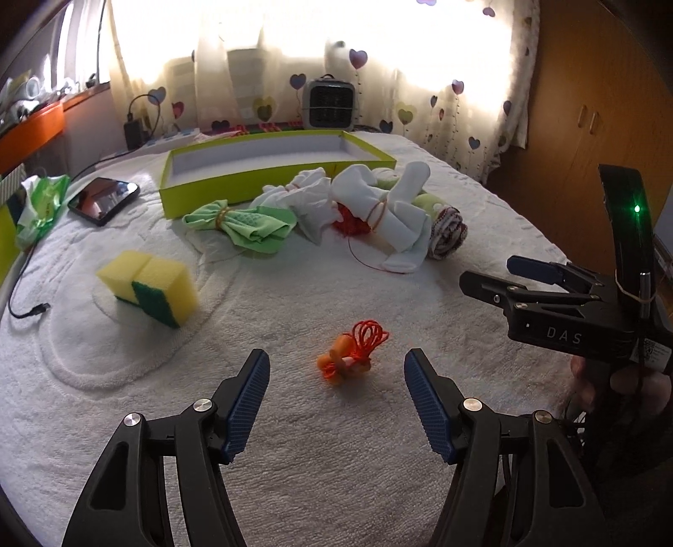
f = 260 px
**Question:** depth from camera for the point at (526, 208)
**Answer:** Roughly 79.7 centimetres.

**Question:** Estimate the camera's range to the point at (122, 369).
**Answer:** Roughly 11.5 centimetres.

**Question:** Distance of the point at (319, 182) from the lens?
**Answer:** Roughly 20.7 centimetres.

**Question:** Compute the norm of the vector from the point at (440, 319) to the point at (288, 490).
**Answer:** Roughly 14.7 centimetres.

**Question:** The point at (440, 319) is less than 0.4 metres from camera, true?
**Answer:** Yes.

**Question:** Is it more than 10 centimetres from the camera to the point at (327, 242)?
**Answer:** Yes.

